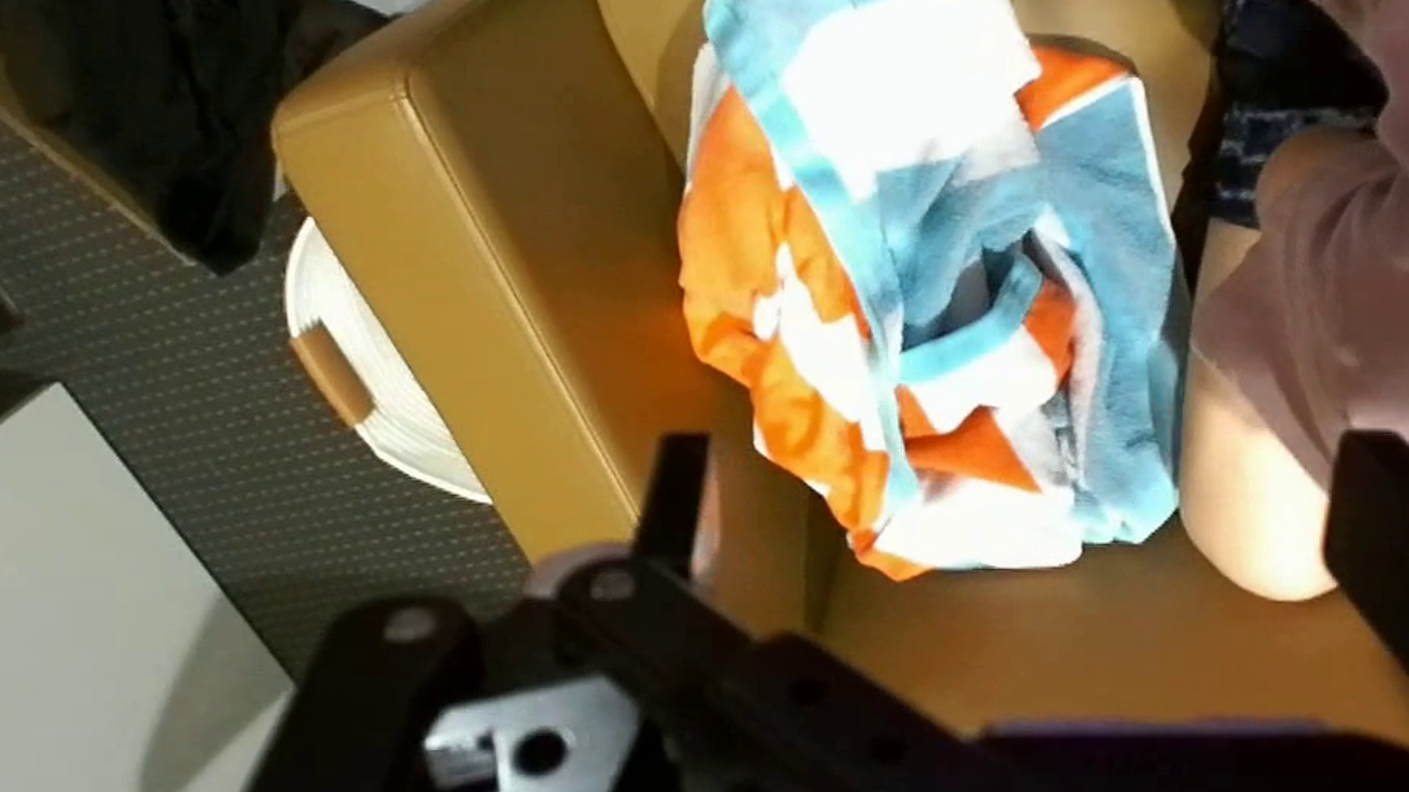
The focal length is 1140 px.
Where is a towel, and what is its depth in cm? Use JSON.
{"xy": [930, 282], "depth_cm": 72.9}
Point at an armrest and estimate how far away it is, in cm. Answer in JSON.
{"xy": [470, 146], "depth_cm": 62.8}
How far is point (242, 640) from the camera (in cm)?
195.1
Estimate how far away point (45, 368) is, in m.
1.72
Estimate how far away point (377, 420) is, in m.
1.23
